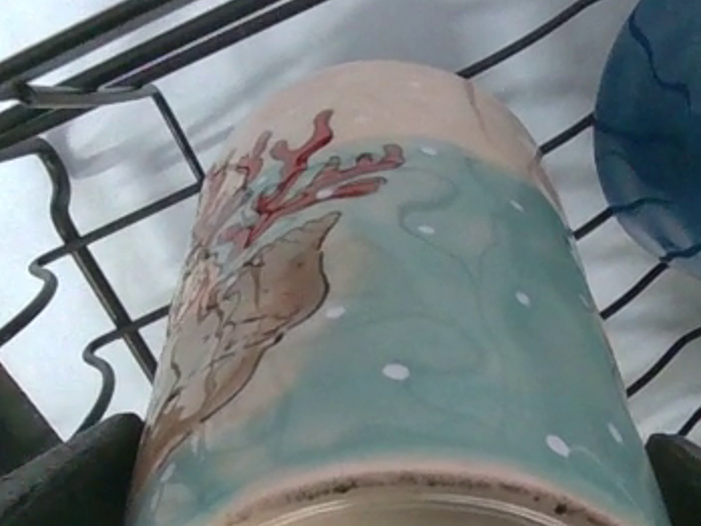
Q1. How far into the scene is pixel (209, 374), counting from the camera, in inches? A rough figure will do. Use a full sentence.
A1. Pixel (209, 374) is at a depth of 4 inches.

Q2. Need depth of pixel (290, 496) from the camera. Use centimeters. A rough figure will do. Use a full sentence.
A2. The estimated depth of pixel (290, 496) from the camera is 9 centimeters.

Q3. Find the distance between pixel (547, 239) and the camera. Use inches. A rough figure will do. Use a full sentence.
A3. The camera sees pixel (547, 239) at a depth of 5 inches.

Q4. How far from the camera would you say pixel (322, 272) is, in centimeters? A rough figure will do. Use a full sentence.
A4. Looking through the camera, pixel (322, 272) is about 12 centimeters away.

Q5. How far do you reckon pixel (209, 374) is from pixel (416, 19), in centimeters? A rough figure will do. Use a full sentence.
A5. Taking depth into account, pixel (209, 374) and pixel (416, 19) are 16 centimeters apart.

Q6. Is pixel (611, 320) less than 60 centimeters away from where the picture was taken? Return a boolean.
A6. true

